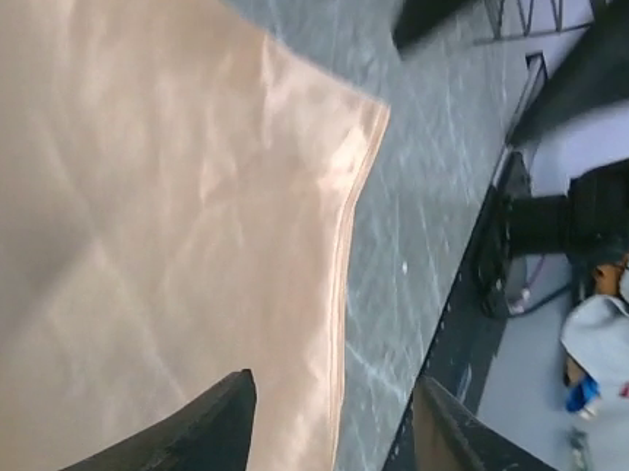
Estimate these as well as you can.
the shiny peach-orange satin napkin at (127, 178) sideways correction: Left by 3.4 in.
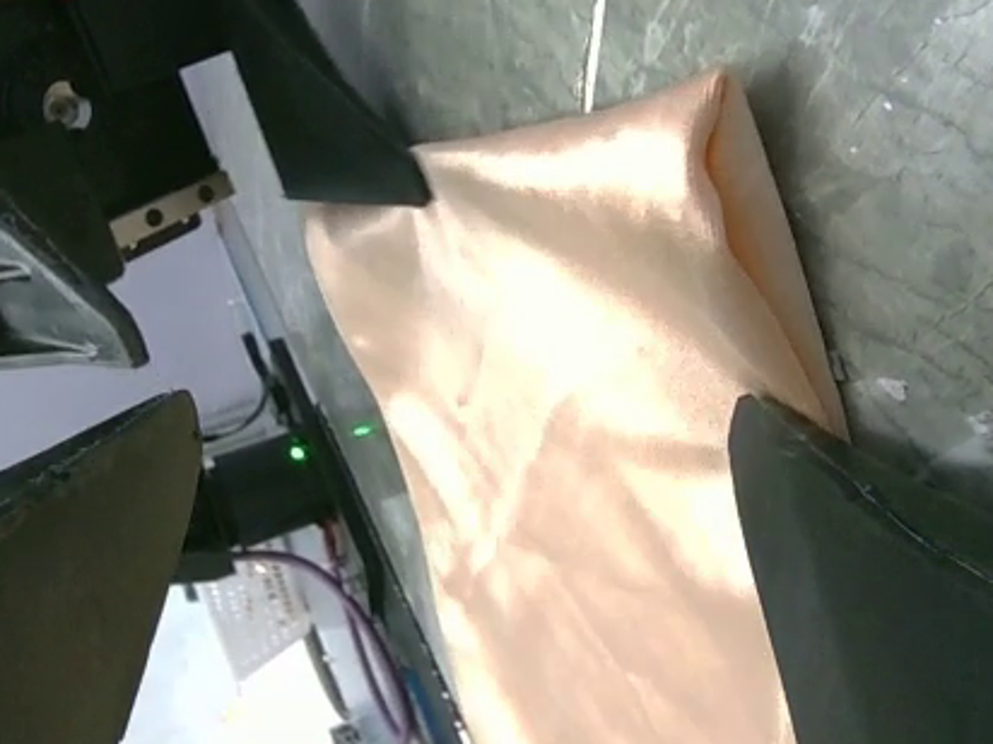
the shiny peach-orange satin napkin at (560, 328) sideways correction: Right by 0.7 in.
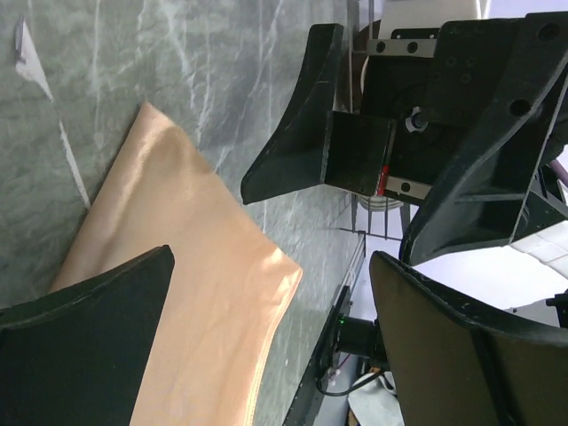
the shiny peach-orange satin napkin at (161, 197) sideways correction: Left by 2.5 in.
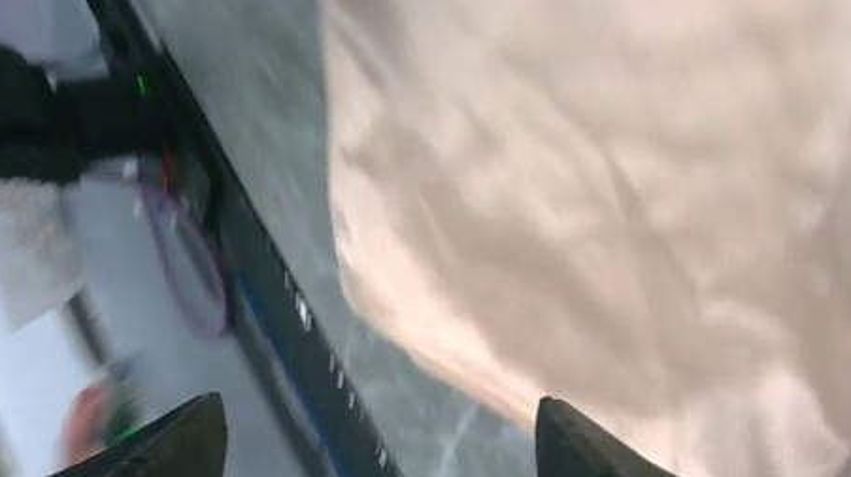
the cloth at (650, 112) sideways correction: Right by 3.0 in.
